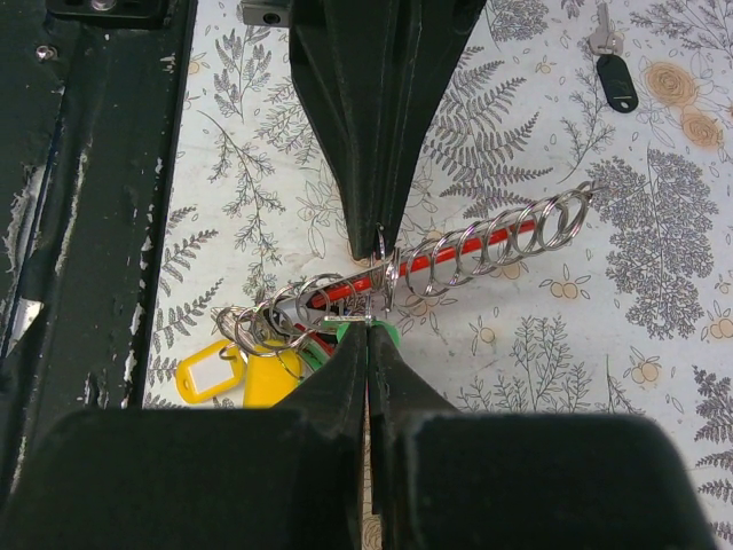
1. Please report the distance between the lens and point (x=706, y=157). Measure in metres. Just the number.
0.299
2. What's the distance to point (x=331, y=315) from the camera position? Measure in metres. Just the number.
0.165
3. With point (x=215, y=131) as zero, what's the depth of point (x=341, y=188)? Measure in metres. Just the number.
-0.109
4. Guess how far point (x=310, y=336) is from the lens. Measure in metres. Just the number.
0.171
